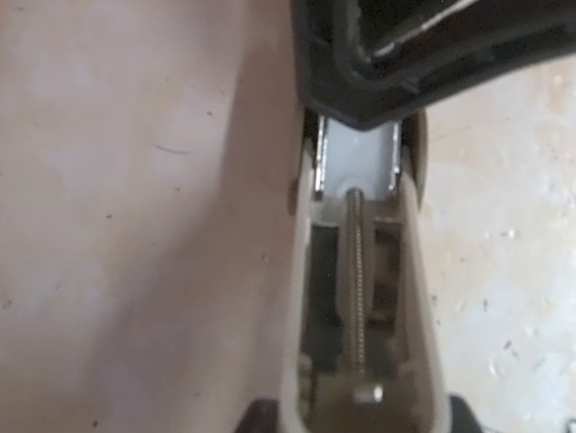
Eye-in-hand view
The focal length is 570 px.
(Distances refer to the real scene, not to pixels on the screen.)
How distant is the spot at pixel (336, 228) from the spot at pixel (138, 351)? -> Approximately 6.1 cm.
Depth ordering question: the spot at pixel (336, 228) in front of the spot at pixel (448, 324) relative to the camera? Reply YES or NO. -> YES.
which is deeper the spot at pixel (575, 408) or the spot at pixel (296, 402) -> The spot at pixel (575, 408).
